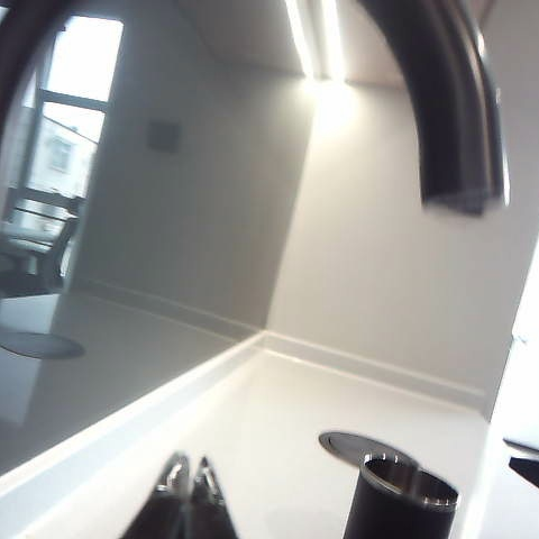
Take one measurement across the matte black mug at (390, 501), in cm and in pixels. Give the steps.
True span ≈ 8.2 cm
Edge pixels: (355, 493), (452, 516)
Span in the image = √((452 − 355)² + (516 − 493)²) = 100 px
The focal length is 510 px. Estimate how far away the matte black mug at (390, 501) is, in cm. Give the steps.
Depth = focal length × true span ÷ span in the image = 510 × 8.2 ÷ 100 = 41.8 cm
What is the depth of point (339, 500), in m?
0.623
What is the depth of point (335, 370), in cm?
139.5
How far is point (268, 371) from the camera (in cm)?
122.2
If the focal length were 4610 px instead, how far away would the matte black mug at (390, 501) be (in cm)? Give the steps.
Depth = focal length × true span ÷ span in the image = 4610 × 8.2 ÷ 100 = 378.0 cm
